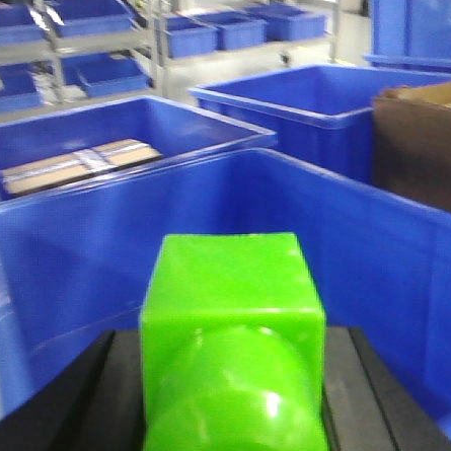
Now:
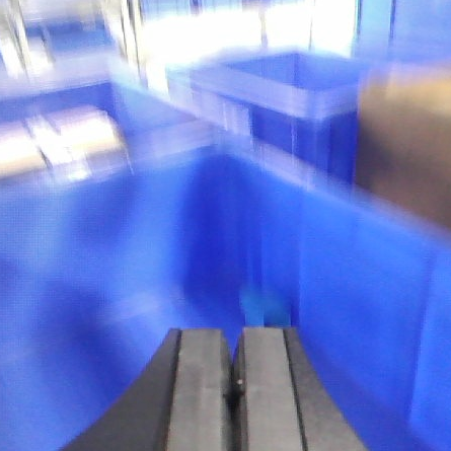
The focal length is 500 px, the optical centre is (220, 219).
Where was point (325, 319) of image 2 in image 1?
[347, 294]
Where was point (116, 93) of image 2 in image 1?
[149, 110]
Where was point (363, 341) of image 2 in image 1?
[380, 308]
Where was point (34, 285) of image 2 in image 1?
[89, 269]
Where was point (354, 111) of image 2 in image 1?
[370, 115]
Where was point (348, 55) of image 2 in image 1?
[366, 66]
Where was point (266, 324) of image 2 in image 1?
hidden
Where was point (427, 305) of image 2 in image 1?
[433, 266]
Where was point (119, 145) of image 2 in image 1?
[154, 156]
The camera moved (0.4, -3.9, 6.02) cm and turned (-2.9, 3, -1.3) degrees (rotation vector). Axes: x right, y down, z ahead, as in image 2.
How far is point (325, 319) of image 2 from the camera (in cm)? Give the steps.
Same point in image 1: (347, 294)
Lens distortion: small
Corrected for the turn = (347, 294) rotated by (2.9, -3, 1.3) degrees = (317, 270)
Parallax in y = 270 - 319 = -49 px
Pixels from centre = 270 - 219 = 51 px
Depth = (focal length * move down - pixels from centre * move ahead) / parallax = (500 * (-3.9) - 51 * 6.02) / (-49) = (-1950 - 307.02) / (-49) = -2257.02 / (-49) = 46.1 cm
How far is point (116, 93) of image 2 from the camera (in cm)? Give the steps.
Same point in image 1: (149, 110)
Lens distortion: small
Corrected for the turn = (149, 110) rotated by (2.9, -3, 1.3) degrees = (124, 80)
Parallax in y = 80 - 93 = -13 px
Pixels from centre = 80 - 219 = -139 px
Depth = (focal length * move down - pixels from centre * move ahead) / parallax = (500 * (-3.9) - (-139) * 6.02) / (-13) = (-1950 - (-836.78)) / (-13) = -1113.22 / (-13) = 85.6 cm
